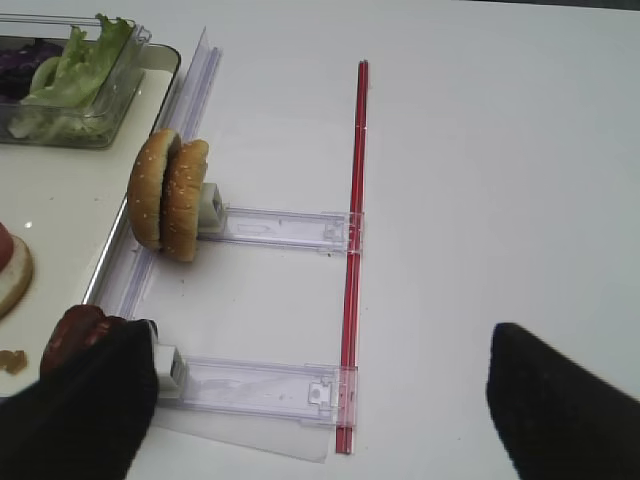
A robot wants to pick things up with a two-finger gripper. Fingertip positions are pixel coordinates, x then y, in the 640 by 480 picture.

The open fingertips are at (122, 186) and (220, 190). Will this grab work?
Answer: Yes

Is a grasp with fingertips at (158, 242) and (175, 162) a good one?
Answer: No

